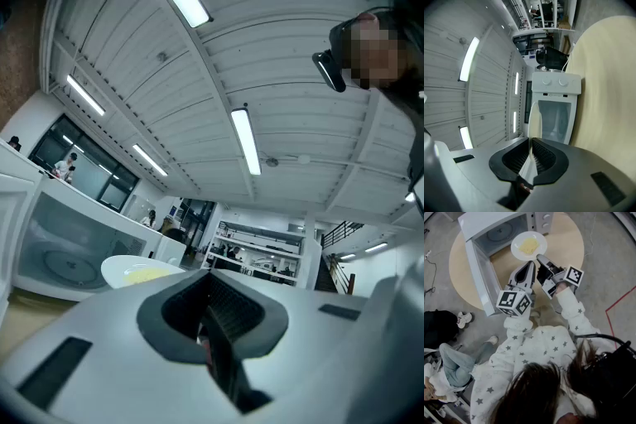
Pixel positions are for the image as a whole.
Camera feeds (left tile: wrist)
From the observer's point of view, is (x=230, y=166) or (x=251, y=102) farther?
(x=230, y=166)

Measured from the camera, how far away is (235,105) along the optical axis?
149.0cm

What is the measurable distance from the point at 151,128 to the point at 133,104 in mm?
636

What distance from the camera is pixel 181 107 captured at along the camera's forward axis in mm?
1676

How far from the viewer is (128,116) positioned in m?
1.87

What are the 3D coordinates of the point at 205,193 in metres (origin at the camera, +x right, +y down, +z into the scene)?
(-0.200, -0.606, 4.006)

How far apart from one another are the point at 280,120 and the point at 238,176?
1.52 meters

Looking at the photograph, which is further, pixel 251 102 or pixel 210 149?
pixel 210 149

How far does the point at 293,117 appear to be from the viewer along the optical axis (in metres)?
1.33

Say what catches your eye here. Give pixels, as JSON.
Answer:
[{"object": "plate", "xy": [122, 268]}]

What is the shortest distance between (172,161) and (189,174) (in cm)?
63.6

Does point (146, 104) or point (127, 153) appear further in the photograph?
point (127, 153)

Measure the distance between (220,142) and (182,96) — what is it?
1.03 metres

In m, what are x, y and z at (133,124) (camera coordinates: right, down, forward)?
(-1.643, -1.854, 2.017)

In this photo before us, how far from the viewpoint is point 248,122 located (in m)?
1.29

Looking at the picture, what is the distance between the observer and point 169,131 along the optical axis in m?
2.25

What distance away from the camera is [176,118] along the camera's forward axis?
6.199 feet

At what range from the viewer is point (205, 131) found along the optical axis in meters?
2.01
